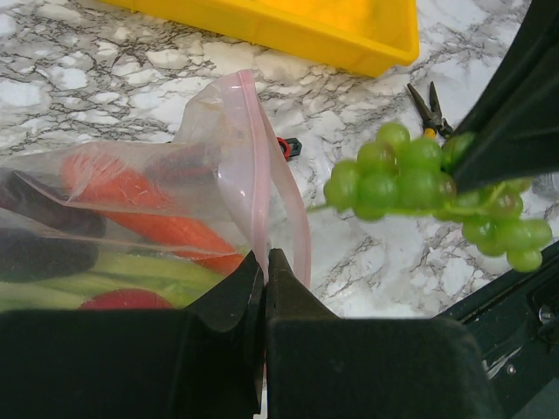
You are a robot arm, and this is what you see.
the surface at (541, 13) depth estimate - 162 mm
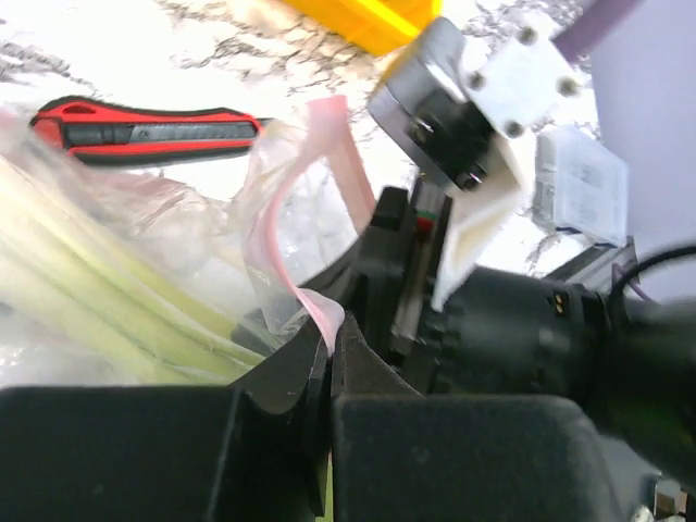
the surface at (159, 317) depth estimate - 254 mm
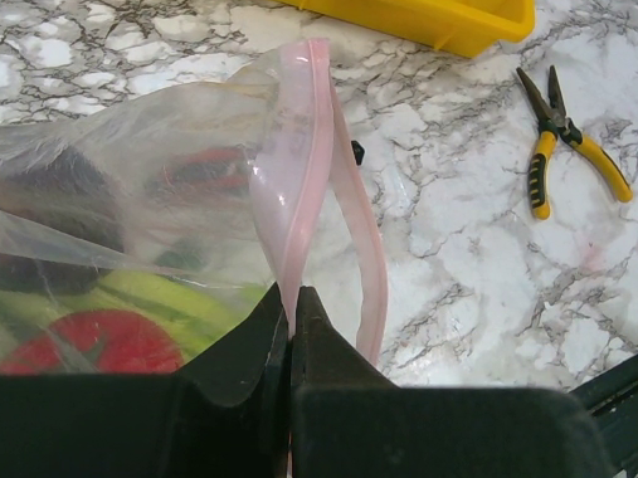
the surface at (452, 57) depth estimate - 445 mm
